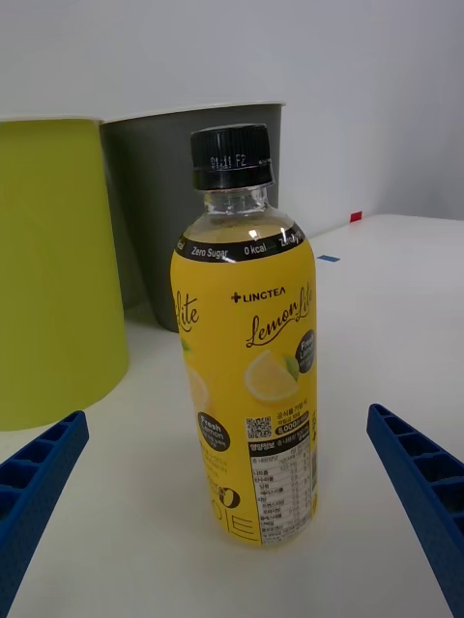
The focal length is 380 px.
Can you tell how far the gray bin at (160, 207) is from the camera? In cm, please. Answer in JSON.
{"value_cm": 36.6}
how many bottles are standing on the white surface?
there's one bottle on the surface.
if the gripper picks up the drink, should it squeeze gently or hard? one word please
gently
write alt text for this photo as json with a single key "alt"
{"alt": "a yellow-labelled lemon drink on a white surface, seen between blue gripper fingers"}
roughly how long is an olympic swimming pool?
50 metres
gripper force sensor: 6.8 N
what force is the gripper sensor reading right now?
the gripper force sensor reads 6.8 N.
how far away is the gray bin at (160, 207) from the small PET bottle at (248, 356)
In cm, please. Answer in JSON.
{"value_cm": 25.7}
